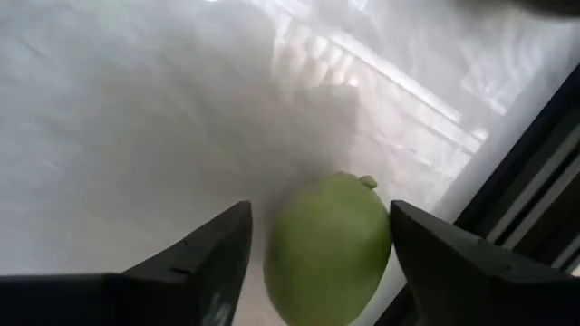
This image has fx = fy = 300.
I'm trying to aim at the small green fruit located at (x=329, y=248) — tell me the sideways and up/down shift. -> 0.1 in to the right; 0.1 in down
